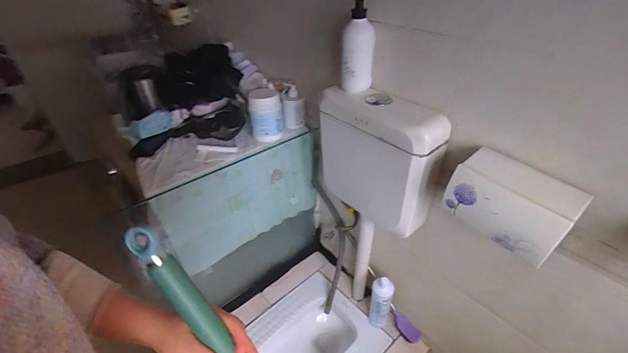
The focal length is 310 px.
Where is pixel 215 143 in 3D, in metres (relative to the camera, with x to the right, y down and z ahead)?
(-0.331, -0.109, 1.034)

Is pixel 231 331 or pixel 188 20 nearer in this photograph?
pixel 231 331

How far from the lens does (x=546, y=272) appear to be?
2.377 feet

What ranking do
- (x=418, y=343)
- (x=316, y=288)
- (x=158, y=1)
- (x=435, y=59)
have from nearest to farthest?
(x=435, y=59) → (x=418, y=343) → (x=316, y=288) → (x=158, y=1)

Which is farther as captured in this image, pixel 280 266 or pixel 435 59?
pixel 280 266

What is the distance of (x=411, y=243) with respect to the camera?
1009 millimetres

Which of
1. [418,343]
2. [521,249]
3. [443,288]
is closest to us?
[521,249]

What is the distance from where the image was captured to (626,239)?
0.539 m

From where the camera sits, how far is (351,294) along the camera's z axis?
1.331m

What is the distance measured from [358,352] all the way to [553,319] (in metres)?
0.659

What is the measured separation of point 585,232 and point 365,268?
729mm

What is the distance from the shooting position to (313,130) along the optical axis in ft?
3.621

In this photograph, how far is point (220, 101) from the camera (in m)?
1.161

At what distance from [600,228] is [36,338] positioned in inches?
31.05

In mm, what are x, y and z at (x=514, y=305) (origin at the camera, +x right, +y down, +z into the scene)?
(537, 346, 829)

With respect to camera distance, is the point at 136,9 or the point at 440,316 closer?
the point at 440,316

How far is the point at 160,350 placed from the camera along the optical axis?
0.368 metres

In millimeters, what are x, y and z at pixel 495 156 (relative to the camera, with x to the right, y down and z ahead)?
(363, -40, 618)

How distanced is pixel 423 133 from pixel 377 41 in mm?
255

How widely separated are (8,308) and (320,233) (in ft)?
4.187

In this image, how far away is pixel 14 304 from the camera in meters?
0.214

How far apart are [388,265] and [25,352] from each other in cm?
106.7

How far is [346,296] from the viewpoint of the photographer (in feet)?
4.349
